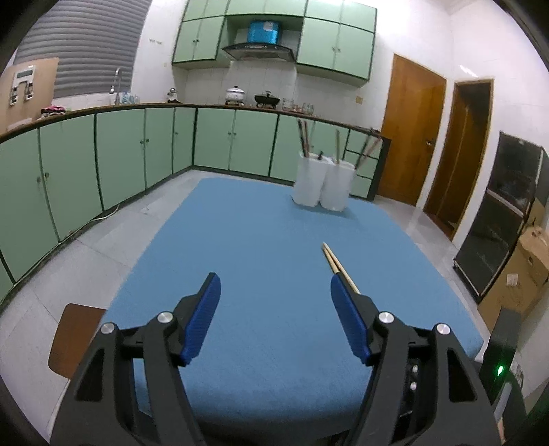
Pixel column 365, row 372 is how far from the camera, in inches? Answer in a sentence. Along the camera's viewing axis, pixel column 365, row 372 is 6.9 in out.
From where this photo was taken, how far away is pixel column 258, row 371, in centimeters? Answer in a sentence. Pixel column 258, row 371 appears at a camera distance of 16.9 cm.
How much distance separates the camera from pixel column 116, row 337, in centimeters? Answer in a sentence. From the viewpoint of this photo, pixel column 116, row 337 is 5.4 cm away.
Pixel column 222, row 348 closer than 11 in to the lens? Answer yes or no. Yes.
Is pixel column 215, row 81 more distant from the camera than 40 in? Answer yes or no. Yes.
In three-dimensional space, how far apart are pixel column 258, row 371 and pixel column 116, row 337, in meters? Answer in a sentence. The distance separating pixel column 258, row 371 and pixel column 116, row 337 is roughly 0.158 m.
